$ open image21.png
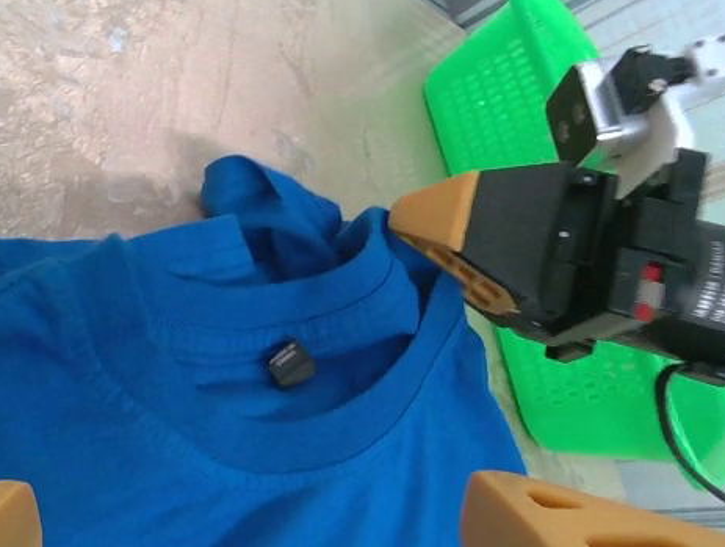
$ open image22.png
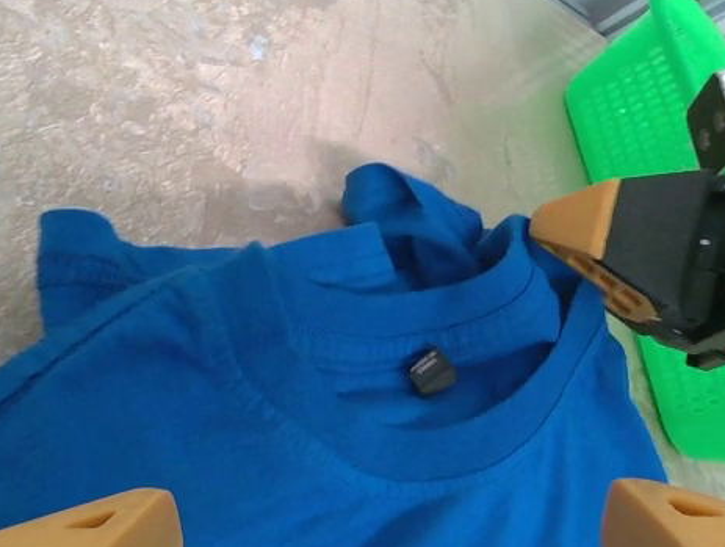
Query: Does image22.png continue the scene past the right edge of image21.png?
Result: No.
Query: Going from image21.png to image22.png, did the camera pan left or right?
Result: Left.
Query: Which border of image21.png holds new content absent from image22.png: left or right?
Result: Right.
